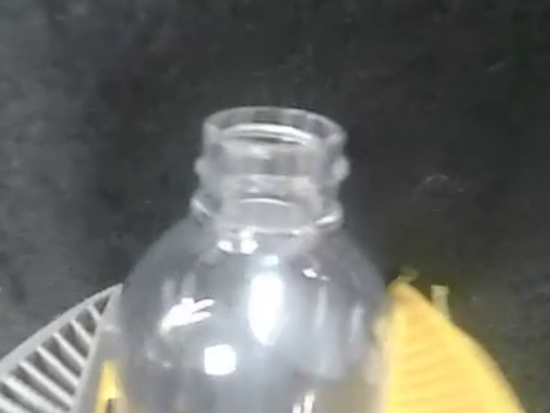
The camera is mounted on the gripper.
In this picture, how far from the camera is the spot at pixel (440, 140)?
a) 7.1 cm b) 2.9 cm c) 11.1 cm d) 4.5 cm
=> c
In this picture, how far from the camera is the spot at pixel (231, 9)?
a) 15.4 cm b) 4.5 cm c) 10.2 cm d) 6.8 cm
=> c
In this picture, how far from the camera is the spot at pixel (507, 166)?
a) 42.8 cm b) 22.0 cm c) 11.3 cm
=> c
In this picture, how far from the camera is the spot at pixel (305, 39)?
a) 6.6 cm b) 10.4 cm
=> b
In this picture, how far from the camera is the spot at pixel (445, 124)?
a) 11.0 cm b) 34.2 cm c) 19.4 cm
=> a
